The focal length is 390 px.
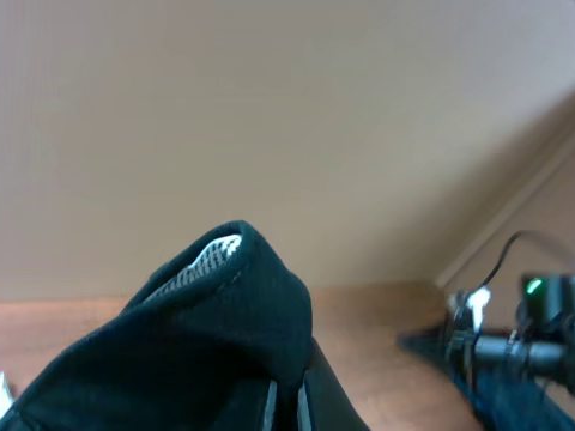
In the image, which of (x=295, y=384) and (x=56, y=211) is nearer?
(x=295, y=384)

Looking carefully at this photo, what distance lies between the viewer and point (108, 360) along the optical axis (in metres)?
0.083

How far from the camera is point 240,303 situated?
0.083 metres

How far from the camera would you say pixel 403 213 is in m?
0.885

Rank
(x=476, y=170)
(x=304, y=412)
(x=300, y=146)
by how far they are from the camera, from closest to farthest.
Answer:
(x=304, y=412) → (x=300, y=146) → (x=476, y=170)

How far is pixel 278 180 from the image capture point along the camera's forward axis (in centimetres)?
67.8

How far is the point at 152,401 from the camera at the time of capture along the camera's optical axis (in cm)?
8.7

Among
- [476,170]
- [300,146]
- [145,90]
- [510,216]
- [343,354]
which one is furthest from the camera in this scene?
[510,216]

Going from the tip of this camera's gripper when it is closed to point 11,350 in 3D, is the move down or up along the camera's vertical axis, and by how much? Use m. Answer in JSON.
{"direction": "down", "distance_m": 0.165}

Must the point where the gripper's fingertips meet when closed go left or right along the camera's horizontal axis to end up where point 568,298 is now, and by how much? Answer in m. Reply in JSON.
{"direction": "right", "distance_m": 0.321}

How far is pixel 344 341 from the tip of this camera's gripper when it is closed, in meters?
0.785

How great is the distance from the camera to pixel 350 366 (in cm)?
78.3

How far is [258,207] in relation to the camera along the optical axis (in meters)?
0.702

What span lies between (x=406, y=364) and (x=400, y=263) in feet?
0.914

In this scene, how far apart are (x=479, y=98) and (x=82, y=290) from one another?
2.639 feet

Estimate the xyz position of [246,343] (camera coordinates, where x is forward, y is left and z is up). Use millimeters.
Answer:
(83, 9, -27)

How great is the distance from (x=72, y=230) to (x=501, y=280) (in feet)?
3.349

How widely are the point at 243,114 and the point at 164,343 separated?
0.520 m

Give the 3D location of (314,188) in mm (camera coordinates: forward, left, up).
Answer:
(725, -50, 50)

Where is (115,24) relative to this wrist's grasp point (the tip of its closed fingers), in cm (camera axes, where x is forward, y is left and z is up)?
(33.9, 19.3, 24.8)

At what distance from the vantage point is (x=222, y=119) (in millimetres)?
560

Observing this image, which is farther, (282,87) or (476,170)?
(476,170)

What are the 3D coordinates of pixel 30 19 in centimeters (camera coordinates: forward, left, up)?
(40.3, 26.7, 20.4)

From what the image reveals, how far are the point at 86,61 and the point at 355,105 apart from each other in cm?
39.0

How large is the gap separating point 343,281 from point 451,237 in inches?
12.81

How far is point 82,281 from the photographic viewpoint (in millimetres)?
660

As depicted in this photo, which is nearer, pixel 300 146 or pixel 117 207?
pixel 117 207
